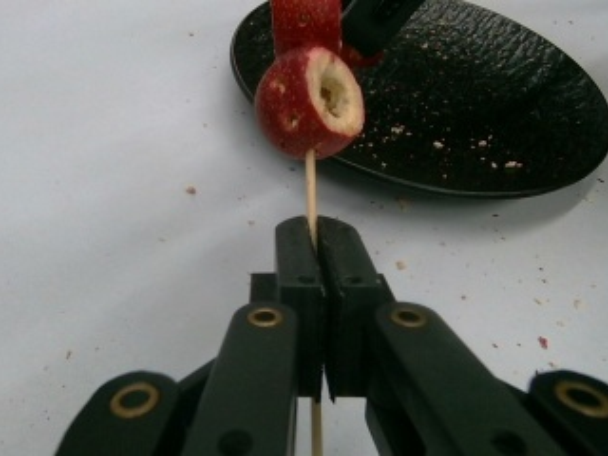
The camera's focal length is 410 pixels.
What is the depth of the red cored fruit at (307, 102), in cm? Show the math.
Real size ≈ 2.4 cm
Edge pixels: (283, 54), (332, 152)
Size in the image = √((332 - 283)² + (152 - 54)²) = 110 px
Depth = focal length × real size / size in the image = 410 × 2.4 / 110 = 8.9 cm
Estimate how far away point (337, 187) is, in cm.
19.6
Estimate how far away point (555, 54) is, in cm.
25.4
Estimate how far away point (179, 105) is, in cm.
22.6
